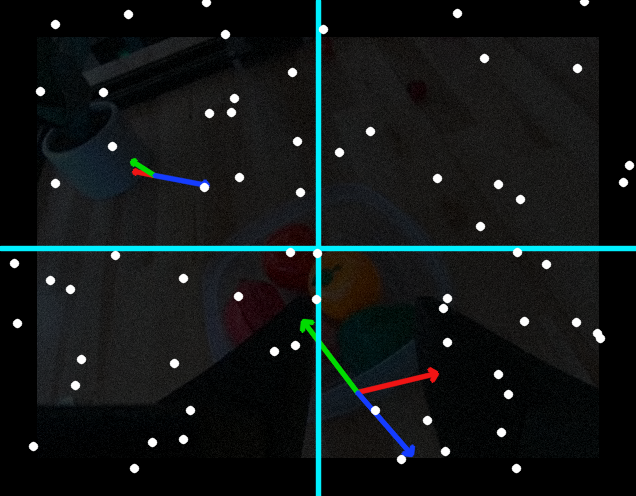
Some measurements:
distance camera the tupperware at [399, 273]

From the lens, the tupperware at [399, 273] is about 35.1 centimetres away.

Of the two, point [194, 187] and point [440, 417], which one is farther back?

When point [194, 187] and point [440, 417] are compared by camera distance, the farther is point [194, 187].

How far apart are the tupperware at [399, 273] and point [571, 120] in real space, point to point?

A string stretched from the tupperware at [399, 273] to point [571, 120] would measure 22.6 centimetres.

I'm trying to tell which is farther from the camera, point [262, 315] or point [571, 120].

In this photo, of point [262, 315] and point [571, 120], the more distant one is point [571, 120].

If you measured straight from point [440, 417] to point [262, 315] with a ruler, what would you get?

The segment joining point [440, 417] and point [262, 315] has a length of 21.8 centimetres.

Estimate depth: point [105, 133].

In this image, the depth of point [105, 133] is roughly 49.2 centimetres.

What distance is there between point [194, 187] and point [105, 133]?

The distance separating point [194, 187] and point [105, 133] is roughly 11.3 centimetres.

